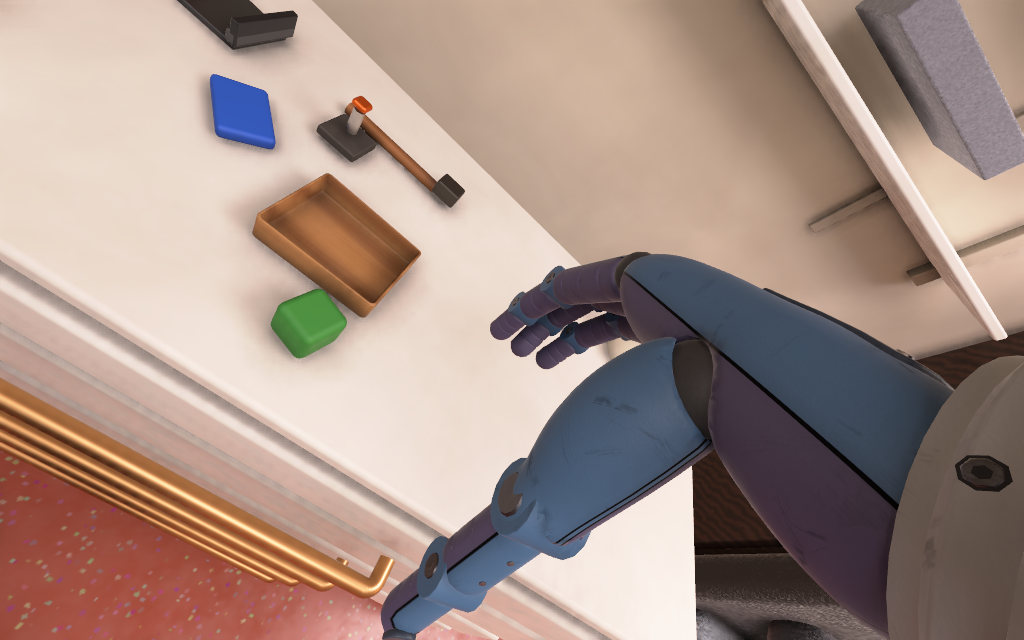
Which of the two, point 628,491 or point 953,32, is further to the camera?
point 953,32

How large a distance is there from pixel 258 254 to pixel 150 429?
296 millimetres

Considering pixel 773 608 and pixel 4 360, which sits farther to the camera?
pixel 773 608

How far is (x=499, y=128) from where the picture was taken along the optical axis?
1.139 meters

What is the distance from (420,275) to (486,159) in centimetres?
80.8

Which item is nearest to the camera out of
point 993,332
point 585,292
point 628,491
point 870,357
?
point 870,357

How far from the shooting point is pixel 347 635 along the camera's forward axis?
99.4 centimetres

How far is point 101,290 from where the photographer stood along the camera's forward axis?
12.63 inches

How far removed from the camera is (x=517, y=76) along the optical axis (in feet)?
3.394

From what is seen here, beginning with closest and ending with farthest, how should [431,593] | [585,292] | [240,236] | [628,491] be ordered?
1. [628,491]
2. [431,593]
3. [585,292]
4. [240,236]

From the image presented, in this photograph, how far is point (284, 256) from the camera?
424 mm

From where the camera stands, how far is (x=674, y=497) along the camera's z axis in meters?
0.689

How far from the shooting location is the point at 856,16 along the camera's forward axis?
0.775 metres

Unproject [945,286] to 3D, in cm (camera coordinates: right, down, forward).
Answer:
(119.0, -9.2, 104.7)

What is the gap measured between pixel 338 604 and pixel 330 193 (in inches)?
42.33

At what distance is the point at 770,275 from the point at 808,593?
0.875 m

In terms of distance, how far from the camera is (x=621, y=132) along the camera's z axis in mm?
1045

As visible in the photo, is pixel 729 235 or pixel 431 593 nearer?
pixel 431 593

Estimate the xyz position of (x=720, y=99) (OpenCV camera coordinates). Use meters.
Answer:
(0.509, -0.539, 0.931)

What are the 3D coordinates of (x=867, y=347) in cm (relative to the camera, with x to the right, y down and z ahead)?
(6.2, 0.5, 6.7)

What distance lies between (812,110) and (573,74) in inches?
22.50

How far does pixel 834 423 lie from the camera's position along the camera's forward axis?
5.7 centimetres

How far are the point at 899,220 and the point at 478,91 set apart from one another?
1.167 m
